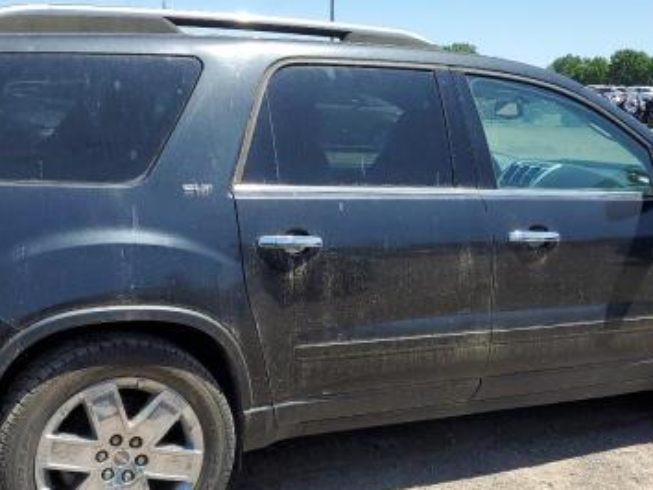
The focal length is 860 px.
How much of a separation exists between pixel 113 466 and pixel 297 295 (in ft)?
2.89

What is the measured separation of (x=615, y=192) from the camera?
3841 millimetres

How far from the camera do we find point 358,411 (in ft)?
11.1

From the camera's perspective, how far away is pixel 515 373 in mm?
3652

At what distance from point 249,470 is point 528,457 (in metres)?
1.29

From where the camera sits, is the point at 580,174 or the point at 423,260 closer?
the point at 423,260

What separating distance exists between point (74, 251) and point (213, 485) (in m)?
1.00

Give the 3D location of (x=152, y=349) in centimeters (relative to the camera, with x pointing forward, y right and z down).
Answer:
(291, -59, 36)

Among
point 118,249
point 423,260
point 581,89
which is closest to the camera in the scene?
point 118,249

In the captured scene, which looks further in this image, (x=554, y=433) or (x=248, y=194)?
(x=554, y=433)

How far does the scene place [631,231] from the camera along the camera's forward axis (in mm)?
3801

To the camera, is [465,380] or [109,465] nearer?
[109,465]

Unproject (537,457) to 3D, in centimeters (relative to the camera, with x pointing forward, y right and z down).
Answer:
(400, 98, 99)

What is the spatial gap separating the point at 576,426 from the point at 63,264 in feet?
9.25

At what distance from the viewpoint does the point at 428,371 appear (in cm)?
344

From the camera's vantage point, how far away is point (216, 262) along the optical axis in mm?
2970

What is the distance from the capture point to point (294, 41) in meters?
3.32

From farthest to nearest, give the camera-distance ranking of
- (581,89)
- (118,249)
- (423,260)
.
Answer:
(581,89), (423,260), (118,249)

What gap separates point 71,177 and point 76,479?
1041mm

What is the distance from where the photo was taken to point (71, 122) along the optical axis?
2922 mm

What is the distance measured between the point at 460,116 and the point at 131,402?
1.73 meters

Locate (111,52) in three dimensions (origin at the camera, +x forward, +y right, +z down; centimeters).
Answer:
(302, -75, -67)

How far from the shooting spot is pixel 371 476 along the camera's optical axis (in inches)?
148
